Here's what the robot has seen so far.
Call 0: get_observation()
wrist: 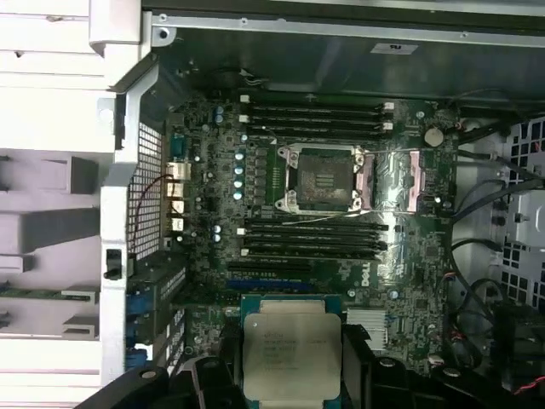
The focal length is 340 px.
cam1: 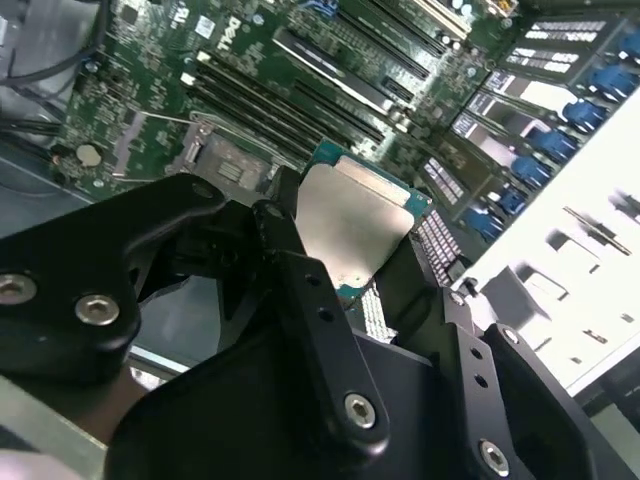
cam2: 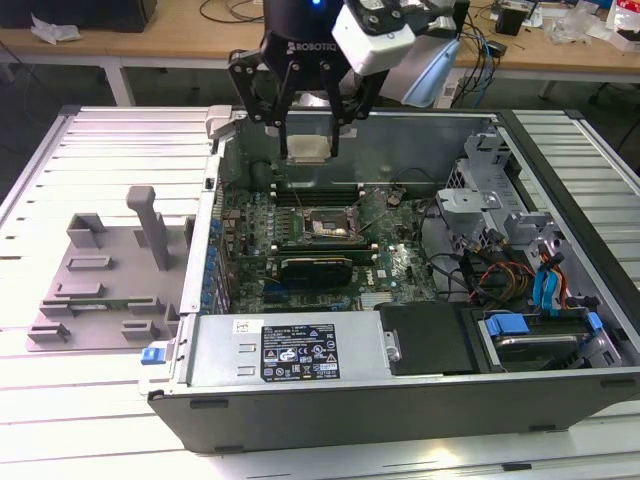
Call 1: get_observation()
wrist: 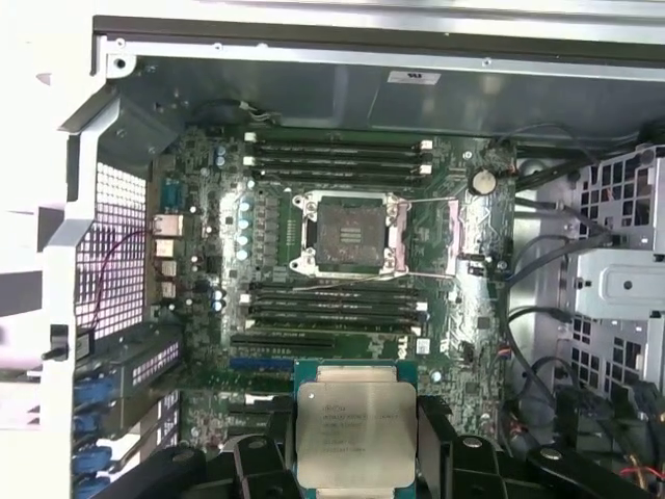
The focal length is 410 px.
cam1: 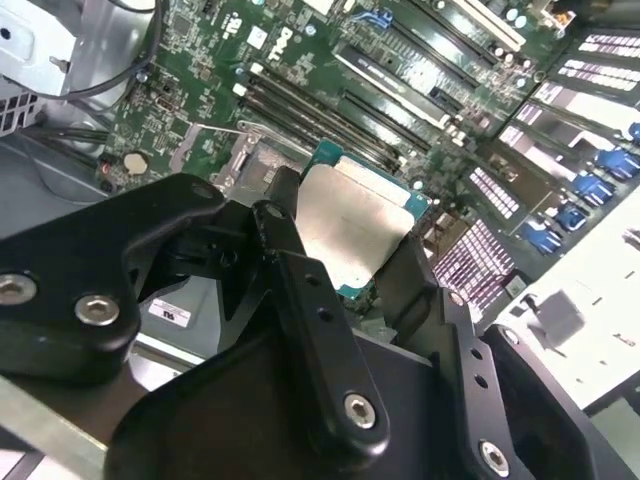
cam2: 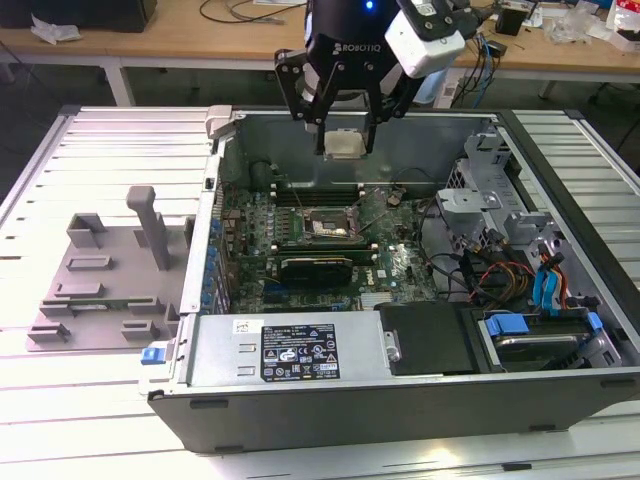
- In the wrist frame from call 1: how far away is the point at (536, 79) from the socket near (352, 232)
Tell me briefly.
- Straight line: 7.0 inches.
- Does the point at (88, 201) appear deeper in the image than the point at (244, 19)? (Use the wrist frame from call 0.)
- Yes
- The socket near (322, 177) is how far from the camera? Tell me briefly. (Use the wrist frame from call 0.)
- Depth: 14.2 inches.
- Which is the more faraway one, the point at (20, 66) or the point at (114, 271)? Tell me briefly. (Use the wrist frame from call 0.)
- It's the point at (20, 66).
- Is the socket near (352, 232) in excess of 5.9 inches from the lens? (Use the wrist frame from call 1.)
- Yes
